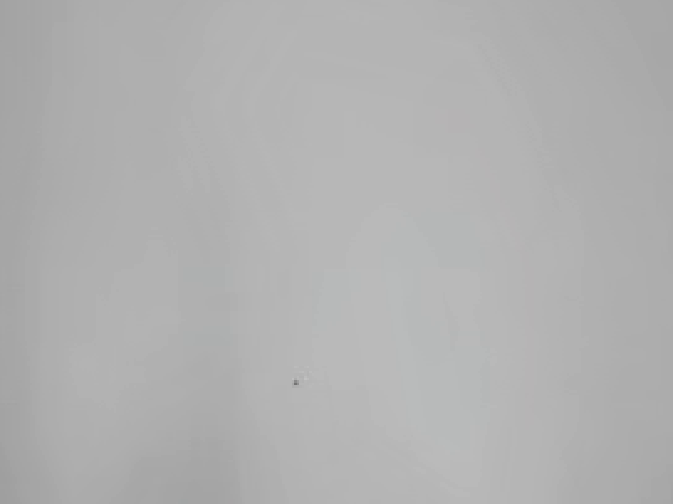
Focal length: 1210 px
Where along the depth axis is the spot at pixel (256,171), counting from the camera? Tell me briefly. Roughly 38.1 centimetres from the viewpoint.
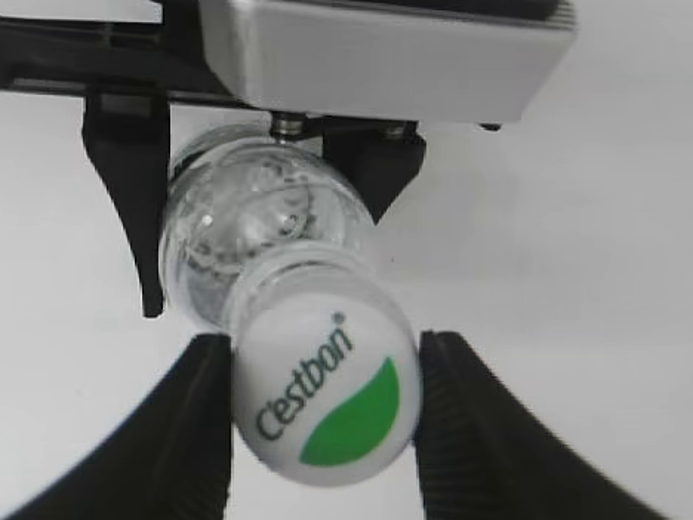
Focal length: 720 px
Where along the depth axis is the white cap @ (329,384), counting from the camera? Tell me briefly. Roughly 11.2 centimetres from the viewpoint.
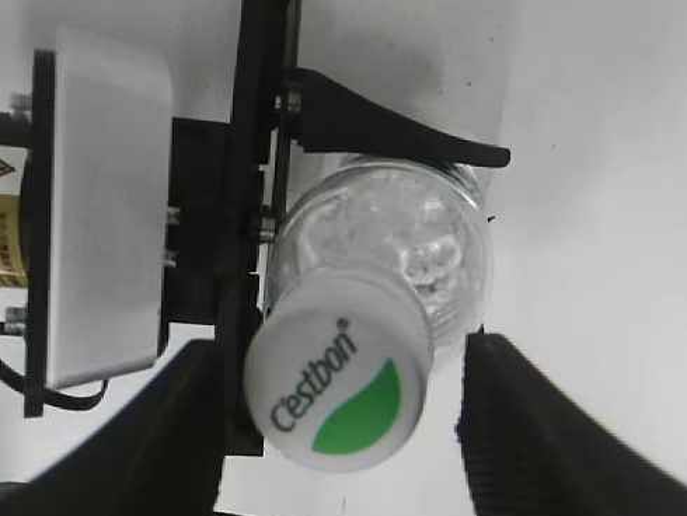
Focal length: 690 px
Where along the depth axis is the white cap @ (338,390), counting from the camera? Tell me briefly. Roughly 11.7 centimetres from the viewpoint.
